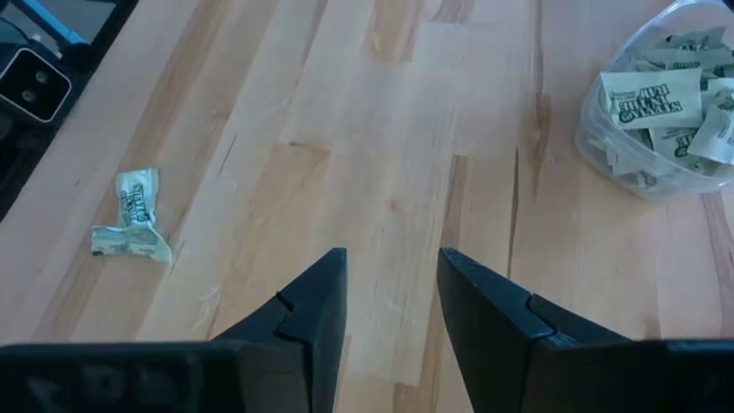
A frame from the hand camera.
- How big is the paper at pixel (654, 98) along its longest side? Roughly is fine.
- About 2 in.
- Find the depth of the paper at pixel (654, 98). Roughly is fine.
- Looks like 8 in.
